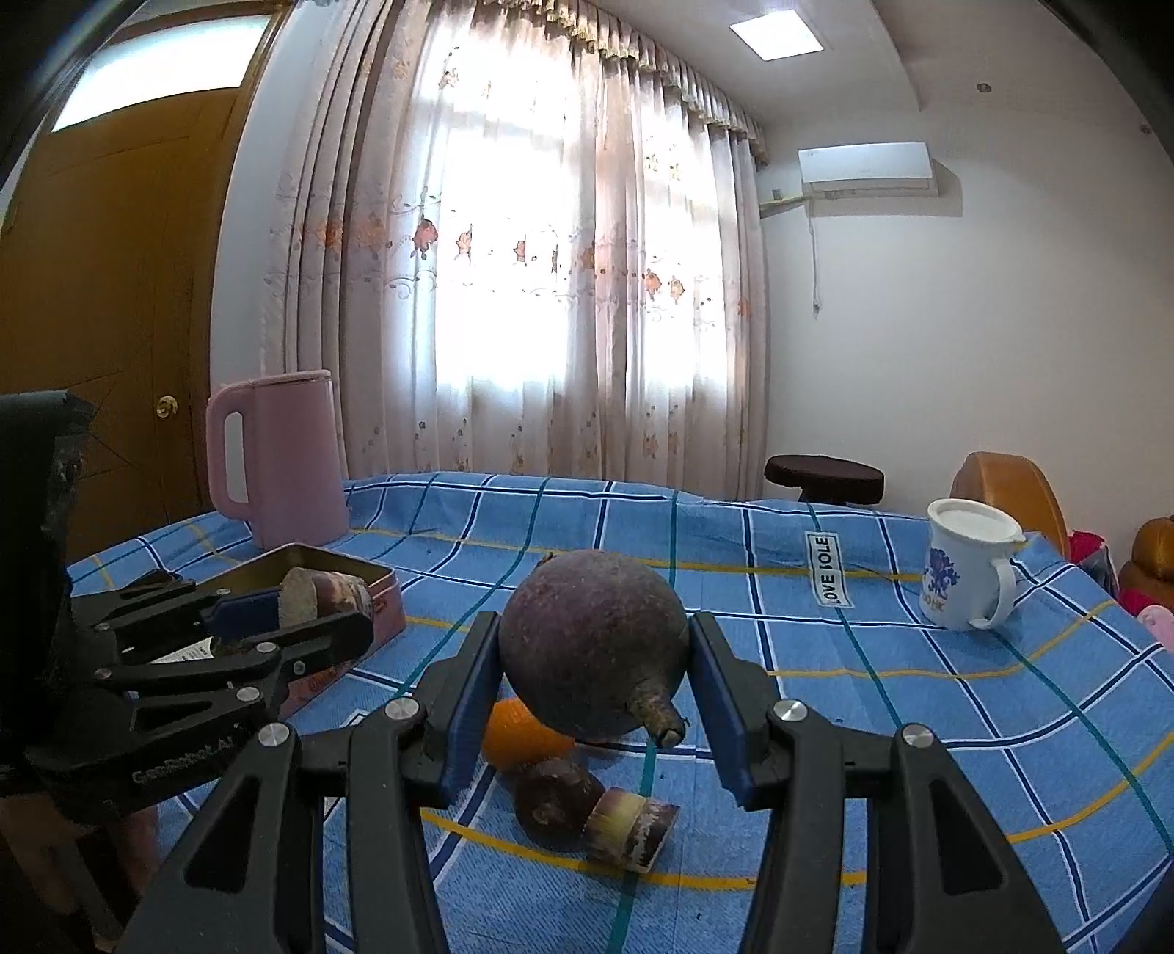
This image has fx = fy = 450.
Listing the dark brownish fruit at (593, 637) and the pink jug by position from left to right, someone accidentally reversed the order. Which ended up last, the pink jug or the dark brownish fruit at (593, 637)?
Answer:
the pink jug
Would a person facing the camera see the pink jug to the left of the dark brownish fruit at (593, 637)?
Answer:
no
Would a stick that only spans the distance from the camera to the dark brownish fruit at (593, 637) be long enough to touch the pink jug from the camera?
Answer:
no
